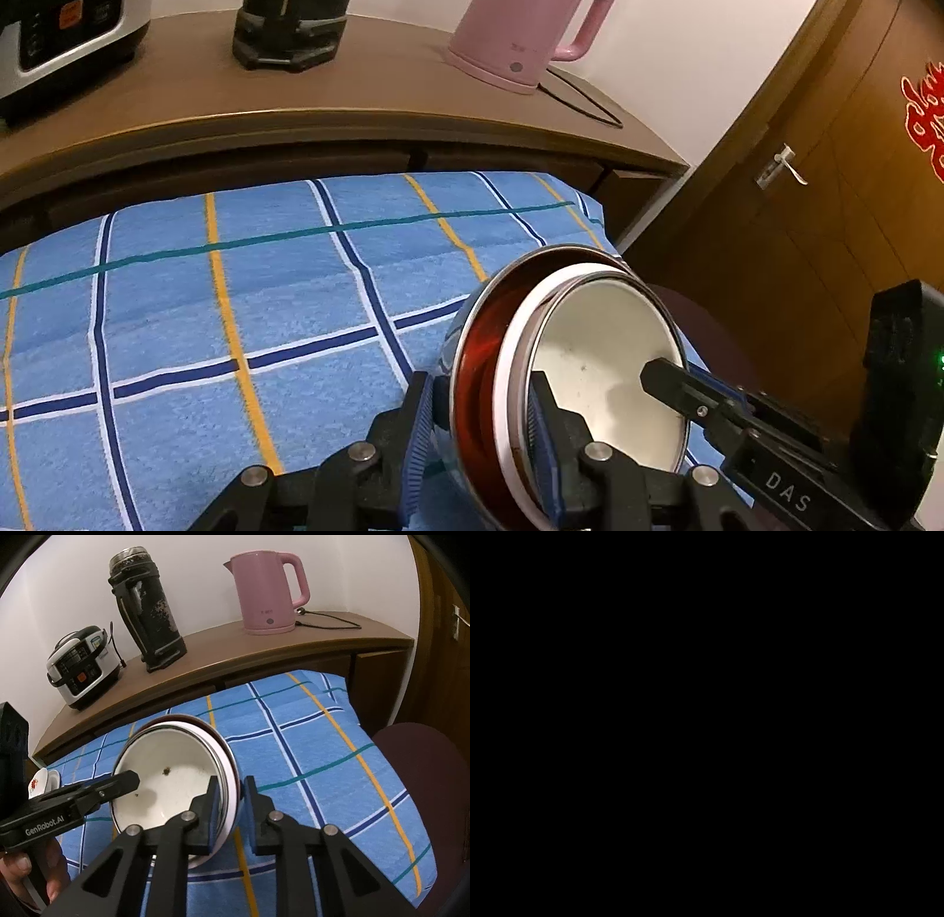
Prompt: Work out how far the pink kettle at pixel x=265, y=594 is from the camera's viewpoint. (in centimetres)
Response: 31.9 cm

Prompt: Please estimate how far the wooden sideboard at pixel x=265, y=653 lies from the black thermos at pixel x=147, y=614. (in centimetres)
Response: 26.5 cm

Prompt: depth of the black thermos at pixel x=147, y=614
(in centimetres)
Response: 29.1 cm

